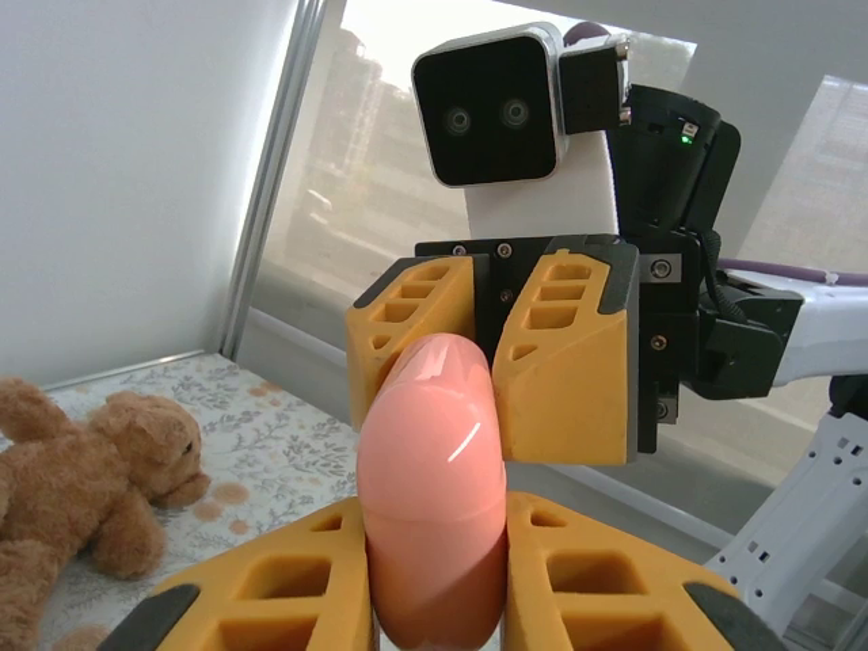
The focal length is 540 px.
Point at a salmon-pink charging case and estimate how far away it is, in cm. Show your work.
Location: (431, 475)
Opposite edges: (359, 493), (505, 490)
Apparent size = sqrt((505 - 359)^2 + (493 - 490)^2) = 146 px
Physical size ≈ 2.0 cm
Depth = focal length * physical size / apparent size = 540 * 2.0 / 146 = 7.4 cm
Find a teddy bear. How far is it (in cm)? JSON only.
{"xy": [79, 482], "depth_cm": 44.6}
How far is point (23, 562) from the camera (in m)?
0.38
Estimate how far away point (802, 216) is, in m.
0.69
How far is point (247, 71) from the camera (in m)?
0.81
